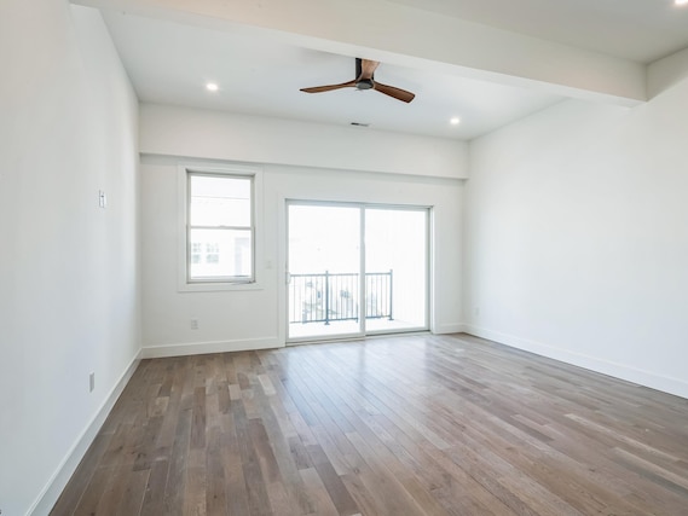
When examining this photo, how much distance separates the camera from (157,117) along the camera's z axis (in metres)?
4.61

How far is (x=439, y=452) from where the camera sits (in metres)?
2.39

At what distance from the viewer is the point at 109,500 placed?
196 centimetres

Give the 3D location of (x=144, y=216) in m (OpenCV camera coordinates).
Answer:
(-2.44, -0.50, 4.70)

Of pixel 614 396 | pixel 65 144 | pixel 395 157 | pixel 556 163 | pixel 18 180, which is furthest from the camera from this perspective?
pixel 395 157

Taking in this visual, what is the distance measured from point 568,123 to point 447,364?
3.17 metres

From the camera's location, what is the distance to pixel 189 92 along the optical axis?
4.25m

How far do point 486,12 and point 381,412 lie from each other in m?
3.19

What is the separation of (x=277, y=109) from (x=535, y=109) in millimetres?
3239

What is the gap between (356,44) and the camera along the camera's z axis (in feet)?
8.64

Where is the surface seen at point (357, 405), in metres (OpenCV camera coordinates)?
(0.12, 1.24, 3.16)

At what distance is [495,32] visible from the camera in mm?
2994

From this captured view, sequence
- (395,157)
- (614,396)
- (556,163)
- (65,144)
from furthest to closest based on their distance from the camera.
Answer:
(395,157) > (556,163) > (614,396) > (65,144)

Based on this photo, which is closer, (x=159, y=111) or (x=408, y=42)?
(x=408, y=42)

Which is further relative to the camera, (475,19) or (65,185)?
(475,19)

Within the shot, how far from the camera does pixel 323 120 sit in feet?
16.8

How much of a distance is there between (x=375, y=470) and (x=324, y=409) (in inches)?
38.0

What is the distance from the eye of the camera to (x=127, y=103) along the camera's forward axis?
12.8 feet

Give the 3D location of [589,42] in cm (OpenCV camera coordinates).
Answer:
(213, -186, 318)

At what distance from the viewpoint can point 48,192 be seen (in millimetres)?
1961

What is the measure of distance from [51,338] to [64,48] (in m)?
1.61

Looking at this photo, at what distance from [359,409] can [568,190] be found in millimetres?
3501

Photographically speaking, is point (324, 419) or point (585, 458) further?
point (324, 419)
